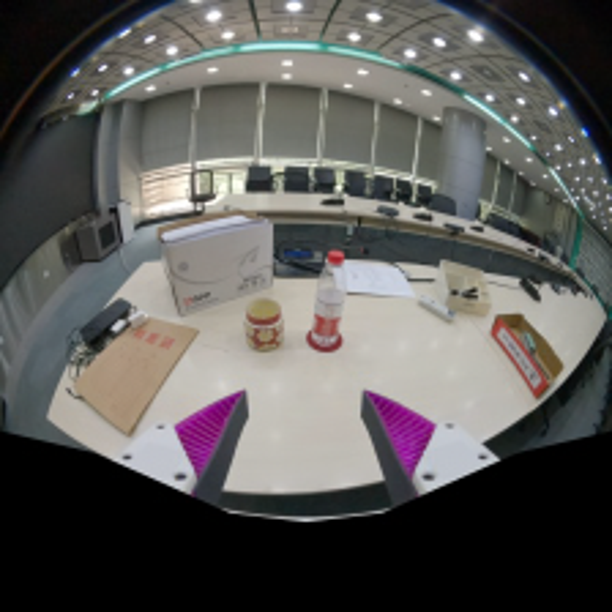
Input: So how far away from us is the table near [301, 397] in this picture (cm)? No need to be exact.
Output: 45 cm
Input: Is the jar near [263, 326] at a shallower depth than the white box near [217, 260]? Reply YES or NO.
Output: YES
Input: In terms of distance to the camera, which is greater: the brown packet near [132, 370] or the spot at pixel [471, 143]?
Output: The spot at pixel [471, 143]
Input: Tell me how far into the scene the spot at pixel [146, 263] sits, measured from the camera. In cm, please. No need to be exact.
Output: 89 cm
